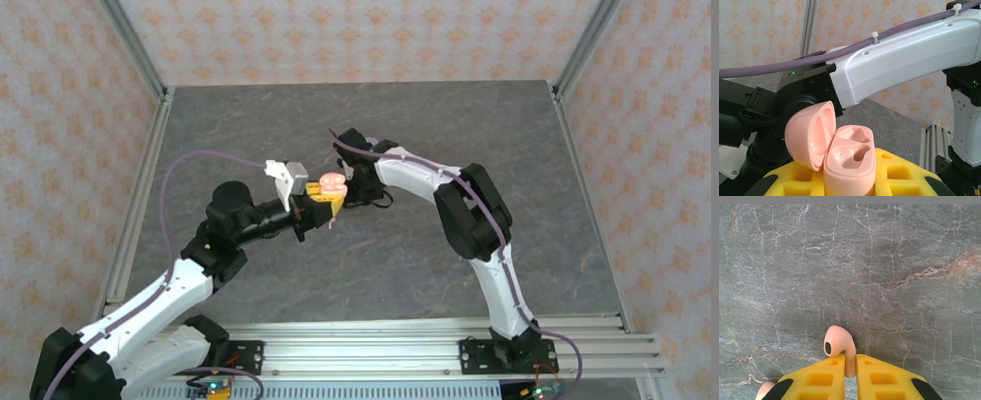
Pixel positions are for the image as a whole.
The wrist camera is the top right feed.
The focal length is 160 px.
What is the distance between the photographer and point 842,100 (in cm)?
17.0

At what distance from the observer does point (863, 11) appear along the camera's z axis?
68.6 cm

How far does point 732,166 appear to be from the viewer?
22.1 centimetres

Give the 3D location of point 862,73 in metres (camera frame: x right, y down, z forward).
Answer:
(0.015, -0.025, 0.164)

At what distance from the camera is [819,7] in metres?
0.76

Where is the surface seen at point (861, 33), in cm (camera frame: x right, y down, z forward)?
(5.9, -29.3, 72.1)

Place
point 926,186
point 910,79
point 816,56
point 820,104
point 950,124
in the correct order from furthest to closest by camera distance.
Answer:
point 950,124, point 910,79, point 816,56, point 820,104, point 926,186

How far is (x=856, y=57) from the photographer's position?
0.16 meters

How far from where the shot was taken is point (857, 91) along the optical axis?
0.17 metres

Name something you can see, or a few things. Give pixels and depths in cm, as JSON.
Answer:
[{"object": "pale pink charging case", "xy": [850, 161], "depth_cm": 6.8}, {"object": "lid", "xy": [807, 140], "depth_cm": 5.9}]

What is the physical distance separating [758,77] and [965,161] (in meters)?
0.72

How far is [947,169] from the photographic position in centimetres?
43.4

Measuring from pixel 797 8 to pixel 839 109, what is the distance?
0.72 metres

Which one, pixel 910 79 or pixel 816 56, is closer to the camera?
pixel 816 56

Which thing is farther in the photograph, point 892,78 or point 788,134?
point 892,78

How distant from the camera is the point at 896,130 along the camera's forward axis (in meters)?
0.60

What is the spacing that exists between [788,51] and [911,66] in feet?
2.43

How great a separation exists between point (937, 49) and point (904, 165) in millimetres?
148
